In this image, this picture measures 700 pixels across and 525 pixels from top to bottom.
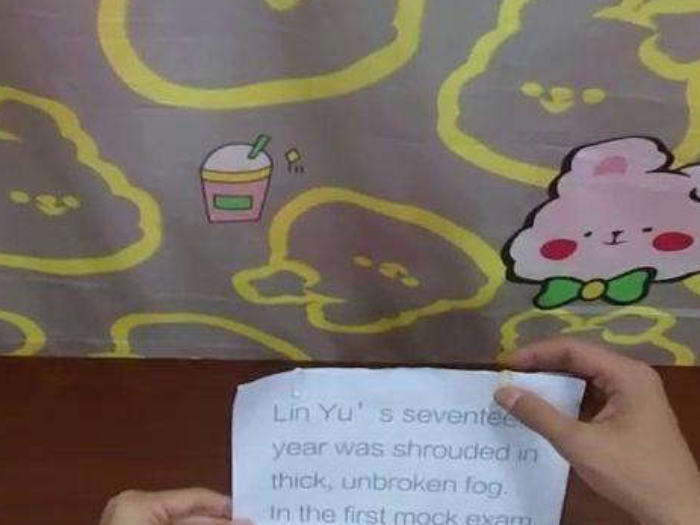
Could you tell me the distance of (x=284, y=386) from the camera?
0.421 m

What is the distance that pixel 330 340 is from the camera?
2.264ft

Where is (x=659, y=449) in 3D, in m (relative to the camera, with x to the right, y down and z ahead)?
(0.165, 0.111, 0.380)

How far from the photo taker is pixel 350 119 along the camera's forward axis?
508mm

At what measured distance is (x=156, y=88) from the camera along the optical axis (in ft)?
1.575

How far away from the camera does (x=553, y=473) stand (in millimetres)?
445

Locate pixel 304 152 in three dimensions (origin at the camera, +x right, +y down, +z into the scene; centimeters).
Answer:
(-3.5, -9.0, 53.9)

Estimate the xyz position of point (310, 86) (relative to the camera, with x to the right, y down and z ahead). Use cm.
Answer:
(-2.7, -13.0, 48.9)

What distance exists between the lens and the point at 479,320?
0.676 metres

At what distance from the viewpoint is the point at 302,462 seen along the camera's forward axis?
438 mm

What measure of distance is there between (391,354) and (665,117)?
336mm

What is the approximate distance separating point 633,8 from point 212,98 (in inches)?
10.77

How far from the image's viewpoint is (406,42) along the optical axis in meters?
0.457

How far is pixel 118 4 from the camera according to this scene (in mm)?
443
